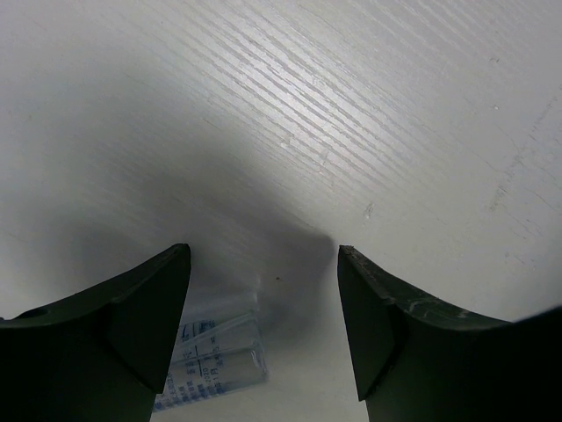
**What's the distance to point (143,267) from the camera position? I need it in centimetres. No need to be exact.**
About 11 centimetres.

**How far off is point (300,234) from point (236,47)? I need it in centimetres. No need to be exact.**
It's about 8 centimetres.

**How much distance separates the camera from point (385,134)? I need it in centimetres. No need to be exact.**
The depth is 15 centimetres.

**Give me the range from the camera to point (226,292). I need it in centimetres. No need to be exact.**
Depth: 16 centimetres.

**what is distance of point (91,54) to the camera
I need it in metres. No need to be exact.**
Looks like 0.13 metres.

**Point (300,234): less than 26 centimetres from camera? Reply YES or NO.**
YES

